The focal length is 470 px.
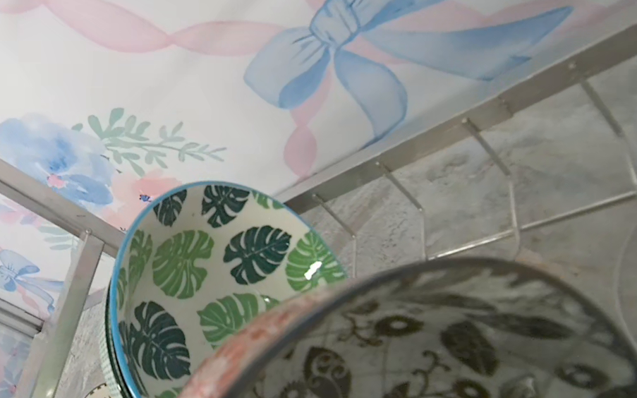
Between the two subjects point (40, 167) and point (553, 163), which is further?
point (40, 167)

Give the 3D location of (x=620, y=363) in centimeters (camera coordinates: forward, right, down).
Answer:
(13.2, 6.1, 3.4)

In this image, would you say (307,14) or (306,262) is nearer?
(306,262)

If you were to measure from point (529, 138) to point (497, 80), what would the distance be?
3.00 inches

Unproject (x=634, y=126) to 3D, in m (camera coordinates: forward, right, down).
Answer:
(0.268, 0.124, -0.027)

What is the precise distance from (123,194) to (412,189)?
281 millimetres

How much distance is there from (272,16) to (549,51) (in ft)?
0.520

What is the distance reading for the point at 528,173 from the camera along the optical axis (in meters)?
0.285

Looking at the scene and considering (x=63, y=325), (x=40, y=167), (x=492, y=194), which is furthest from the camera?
(x=40, y=167)

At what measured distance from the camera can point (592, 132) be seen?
0.277 metres

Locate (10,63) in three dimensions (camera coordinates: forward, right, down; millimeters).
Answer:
(341, -246, -109)

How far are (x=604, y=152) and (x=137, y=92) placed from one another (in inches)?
11.16

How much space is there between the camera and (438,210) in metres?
0.306

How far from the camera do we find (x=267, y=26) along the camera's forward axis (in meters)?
0.330

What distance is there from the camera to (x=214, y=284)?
243mm

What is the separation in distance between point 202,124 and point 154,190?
10.3 centimetres

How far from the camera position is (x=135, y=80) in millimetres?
357

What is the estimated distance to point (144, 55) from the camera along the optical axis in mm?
340

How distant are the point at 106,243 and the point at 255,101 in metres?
0.169

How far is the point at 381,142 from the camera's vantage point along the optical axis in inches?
15.78

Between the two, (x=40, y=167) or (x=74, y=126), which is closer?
(x=74, y=126)

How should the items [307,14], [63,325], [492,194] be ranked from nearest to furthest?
[63,325]
[492,194]
[307,14]

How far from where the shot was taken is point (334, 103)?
1.229ft
